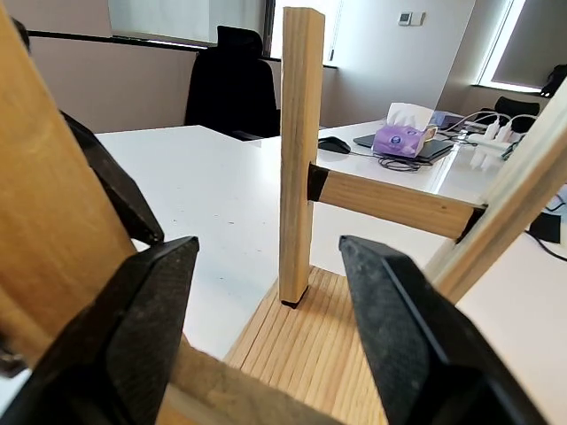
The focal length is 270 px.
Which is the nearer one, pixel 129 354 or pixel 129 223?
pixel 129 354

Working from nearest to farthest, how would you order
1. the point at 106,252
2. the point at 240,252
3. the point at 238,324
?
the point at 106,252, the point at 238,324, the point at 240,252

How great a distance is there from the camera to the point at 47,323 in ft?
0.232

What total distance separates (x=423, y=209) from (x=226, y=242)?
20.3cm

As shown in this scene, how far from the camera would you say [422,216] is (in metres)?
0.157

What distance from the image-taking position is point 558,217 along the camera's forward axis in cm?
42.8

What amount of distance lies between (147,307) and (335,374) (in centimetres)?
15.7

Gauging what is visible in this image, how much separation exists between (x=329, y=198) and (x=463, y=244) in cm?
7.9

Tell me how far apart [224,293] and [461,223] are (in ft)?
0.600

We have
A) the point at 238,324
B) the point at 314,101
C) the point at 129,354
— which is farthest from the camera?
the point at 238,324

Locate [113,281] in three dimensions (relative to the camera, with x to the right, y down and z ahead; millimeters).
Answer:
(-39, 13, 64)

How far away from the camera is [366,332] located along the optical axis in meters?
0.080

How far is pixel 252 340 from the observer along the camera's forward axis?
0.648 ft

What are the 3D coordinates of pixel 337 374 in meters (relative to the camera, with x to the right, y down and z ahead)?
(0.039, 0.098, 0.181)

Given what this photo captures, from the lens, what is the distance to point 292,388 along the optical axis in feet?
0.558

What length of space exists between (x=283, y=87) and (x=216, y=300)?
17.1 centimetres

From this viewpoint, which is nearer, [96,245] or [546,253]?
[96,245]

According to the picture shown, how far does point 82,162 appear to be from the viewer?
0.072 m

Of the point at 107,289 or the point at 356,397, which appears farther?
the point at 356,397

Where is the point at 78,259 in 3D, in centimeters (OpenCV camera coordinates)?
(-5.4, 0.9, 7.2)

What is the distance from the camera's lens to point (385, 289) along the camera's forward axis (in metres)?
0.068

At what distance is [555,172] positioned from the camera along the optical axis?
0.114m
